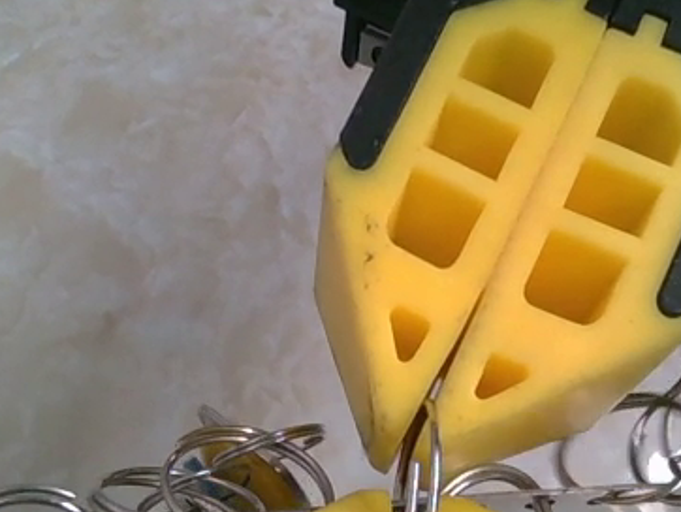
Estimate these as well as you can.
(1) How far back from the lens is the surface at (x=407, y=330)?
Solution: 91 mm
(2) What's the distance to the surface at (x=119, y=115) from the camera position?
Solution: 491 mm
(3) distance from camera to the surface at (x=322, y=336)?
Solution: 388 mm
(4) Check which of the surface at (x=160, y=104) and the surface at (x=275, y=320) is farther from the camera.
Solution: the surface at (x=160, y=104)
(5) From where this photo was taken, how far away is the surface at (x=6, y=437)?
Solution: 363 mm
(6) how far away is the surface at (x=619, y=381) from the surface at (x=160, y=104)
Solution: 448 mm
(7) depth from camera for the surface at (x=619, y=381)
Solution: 91 mm
